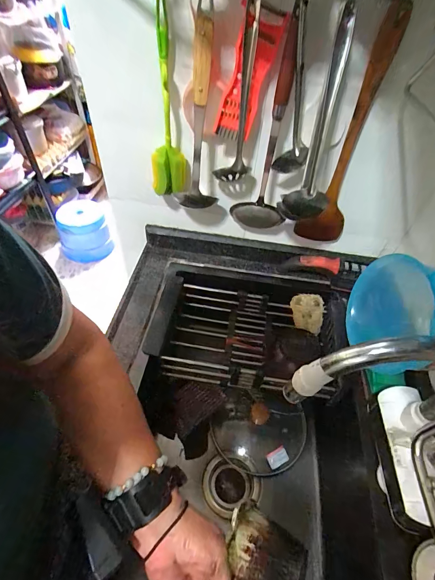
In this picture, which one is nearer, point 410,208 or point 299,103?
point 299,103

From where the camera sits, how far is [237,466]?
63.3 cm

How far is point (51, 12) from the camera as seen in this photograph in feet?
5.41

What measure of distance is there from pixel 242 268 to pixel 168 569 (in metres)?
0.54

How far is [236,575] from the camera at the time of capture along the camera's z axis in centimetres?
31.8

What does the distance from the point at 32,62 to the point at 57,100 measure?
1.904 ft

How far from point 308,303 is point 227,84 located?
41.0cm

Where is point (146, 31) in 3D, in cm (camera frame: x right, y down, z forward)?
(-10.1, -36.9, 44.3)

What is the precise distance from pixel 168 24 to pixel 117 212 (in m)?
0.41

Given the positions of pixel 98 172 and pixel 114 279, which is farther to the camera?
pixel 98 172

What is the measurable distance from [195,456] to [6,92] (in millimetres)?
1640

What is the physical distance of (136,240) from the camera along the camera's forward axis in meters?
0.78

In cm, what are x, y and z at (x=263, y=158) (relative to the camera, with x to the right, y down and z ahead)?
(9.2, -26.3, 61.8)

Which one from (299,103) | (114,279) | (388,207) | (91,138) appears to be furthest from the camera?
(91,138)

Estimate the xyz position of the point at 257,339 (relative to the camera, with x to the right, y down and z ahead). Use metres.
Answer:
(0.091, 0.110, 0.694)

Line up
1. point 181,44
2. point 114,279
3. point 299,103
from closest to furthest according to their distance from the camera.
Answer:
point 181,44, point 299,103, point 114,279

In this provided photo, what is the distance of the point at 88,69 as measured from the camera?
586mm

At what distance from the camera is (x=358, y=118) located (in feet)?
1.55

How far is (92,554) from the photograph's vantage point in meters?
0.28

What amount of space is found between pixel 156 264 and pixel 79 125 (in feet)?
5.70

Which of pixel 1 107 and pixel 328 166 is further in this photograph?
pixel 1 107

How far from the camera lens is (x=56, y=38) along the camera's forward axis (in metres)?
1.65

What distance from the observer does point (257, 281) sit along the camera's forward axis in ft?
2.35
